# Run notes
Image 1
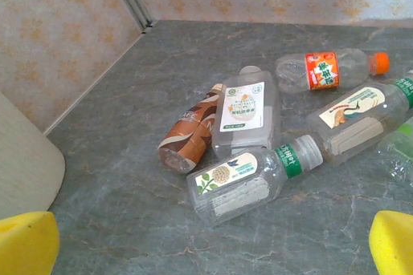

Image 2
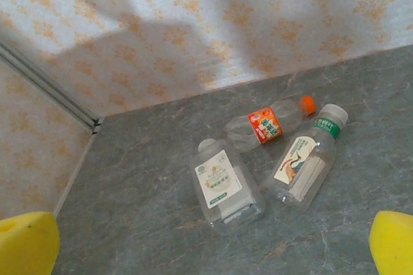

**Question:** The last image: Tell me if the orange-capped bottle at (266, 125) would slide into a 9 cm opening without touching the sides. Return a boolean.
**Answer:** true

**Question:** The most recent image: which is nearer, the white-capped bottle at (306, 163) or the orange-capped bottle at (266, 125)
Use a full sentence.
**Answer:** Comparing the white-capped bottle at (306, 163) with the orange-capped bottle at (266, 125), the nearer to the camera is the white-capped bottle.

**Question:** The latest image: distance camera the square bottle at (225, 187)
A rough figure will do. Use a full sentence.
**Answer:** The estimated depth of the square bottle at (225, 187) from the camera is 48 cm.

